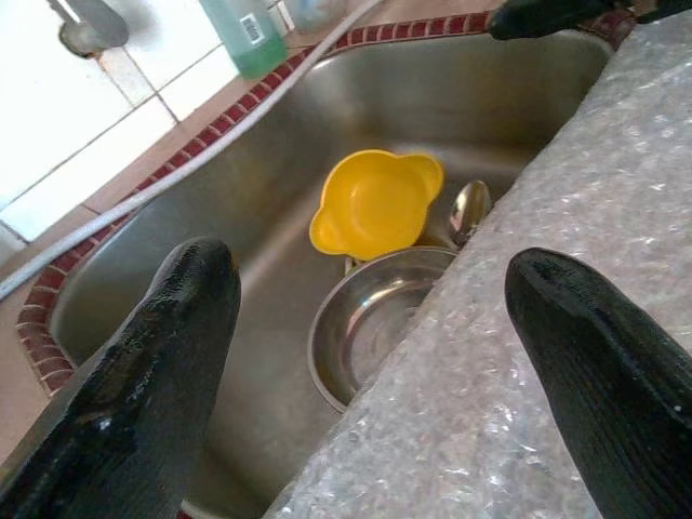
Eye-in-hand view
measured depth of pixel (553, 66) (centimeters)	35.5
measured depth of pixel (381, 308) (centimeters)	39.8
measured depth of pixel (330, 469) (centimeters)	12.6
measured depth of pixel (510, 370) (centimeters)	13.0
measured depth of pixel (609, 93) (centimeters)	20.5
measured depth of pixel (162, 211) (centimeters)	39.5
